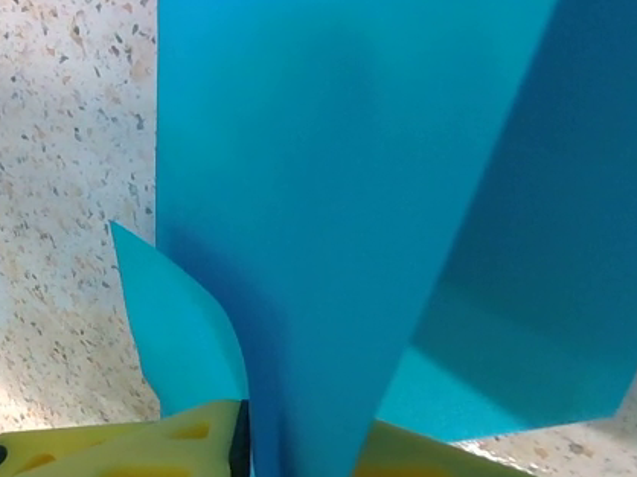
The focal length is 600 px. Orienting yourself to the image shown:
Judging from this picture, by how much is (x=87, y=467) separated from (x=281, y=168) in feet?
0.168

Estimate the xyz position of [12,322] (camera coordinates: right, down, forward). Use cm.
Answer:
(-10.9, 3.0, 20.4)

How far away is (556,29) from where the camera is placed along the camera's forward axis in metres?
0.068

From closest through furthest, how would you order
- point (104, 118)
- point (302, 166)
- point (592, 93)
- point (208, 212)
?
point (592, 93)
point (302, 166)
point (208, 212)
point (104, 118)

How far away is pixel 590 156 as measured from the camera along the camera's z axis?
0.073 m

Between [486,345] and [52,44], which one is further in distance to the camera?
[52,44]

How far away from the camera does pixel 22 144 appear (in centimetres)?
15.7

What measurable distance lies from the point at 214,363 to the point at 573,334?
0.065 metres

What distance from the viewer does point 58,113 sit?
14.3cm

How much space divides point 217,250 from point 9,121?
3.38 inches

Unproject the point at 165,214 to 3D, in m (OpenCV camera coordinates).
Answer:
(-0.033, -0.005, 0.127)

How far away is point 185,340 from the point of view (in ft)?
0.408

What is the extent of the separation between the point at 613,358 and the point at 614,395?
0.41 inches

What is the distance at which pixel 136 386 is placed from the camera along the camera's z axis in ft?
0.564

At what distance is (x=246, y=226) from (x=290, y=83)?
28 mm

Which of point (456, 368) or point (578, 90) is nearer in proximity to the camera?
point (578, 90)

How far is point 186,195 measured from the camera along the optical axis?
0.118 metres

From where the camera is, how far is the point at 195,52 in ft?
0.340

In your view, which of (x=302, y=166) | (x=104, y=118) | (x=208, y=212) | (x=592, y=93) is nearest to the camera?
(x=592, y=93)

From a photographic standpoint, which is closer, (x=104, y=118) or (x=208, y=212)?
(x=208, y=212)

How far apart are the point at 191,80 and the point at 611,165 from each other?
7.0 cm

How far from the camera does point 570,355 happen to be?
0.084 m

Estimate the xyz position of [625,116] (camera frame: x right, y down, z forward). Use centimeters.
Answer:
(3.4, -1.4, 7.0)
